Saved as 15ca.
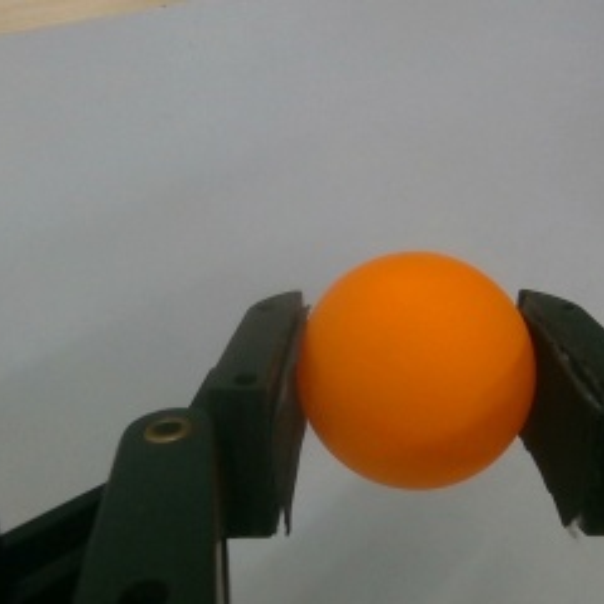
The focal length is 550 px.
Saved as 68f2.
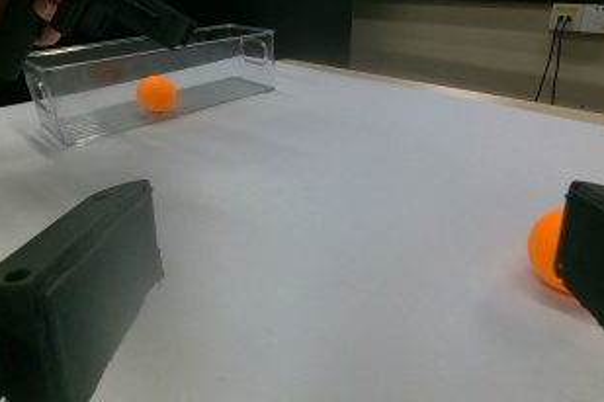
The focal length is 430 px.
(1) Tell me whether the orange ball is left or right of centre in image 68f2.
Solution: left
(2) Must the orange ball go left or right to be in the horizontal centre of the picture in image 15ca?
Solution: left
